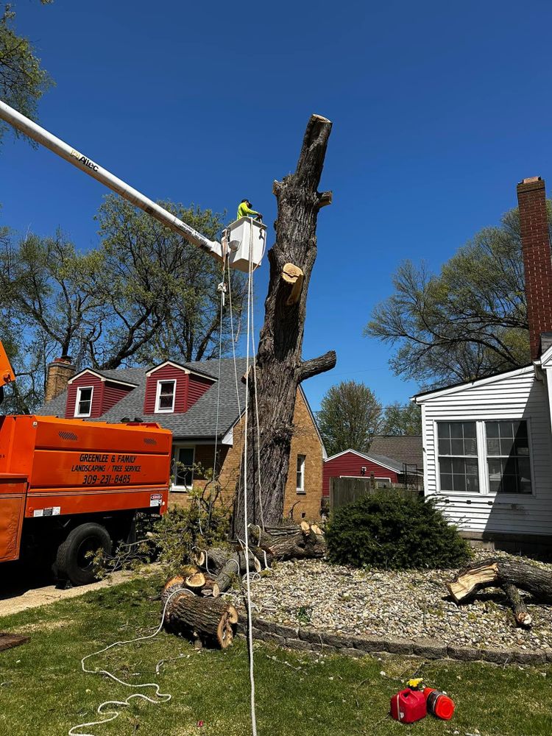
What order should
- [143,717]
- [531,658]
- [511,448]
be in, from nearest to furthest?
[143,717], [531,658], [511,448]

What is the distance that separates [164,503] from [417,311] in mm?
18264

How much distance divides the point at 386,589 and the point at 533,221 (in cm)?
987

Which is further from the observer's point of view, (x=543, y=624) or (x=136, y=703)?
(x=543, y=624)

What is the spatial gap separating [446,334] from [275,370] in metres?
18.6

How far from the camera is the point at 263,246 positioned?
7.42m

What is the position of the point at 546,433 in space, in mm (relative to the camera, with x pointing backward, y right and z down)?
(-10242, 5592, 1362)

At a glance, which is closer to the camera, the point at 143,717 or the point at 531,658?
the point at 143,717

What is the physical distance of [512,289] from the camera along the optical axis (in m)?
22.7

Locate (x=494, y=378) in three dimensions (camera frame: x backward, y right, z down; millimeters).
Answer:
(-10805, 4775, 233)

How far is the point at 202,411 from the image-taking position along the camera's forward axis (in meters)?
18.1

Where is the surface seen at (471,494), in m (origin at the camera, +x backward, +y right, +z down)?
(-10.77, 4.25, 2.76)

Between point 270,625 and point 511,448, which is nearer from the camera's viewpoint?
point 270,625

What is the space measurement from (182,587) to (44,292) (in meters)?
29.7

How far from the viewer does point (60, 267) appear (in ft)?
101

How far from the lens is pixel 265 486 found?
25.6 ft

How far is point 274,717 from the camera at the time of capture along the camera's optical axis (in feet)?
11.4

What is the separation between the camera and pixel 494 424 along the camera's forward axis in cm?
1082

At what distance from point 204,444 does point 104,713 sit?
1314 centimetres

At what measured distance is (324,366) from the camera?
830 centimetres

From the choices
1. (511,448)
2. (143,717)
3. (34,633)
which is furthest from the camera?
(511,448)

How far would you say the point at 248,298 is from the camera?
6.06 meters

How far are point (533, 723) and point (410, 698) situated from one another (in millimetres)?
829
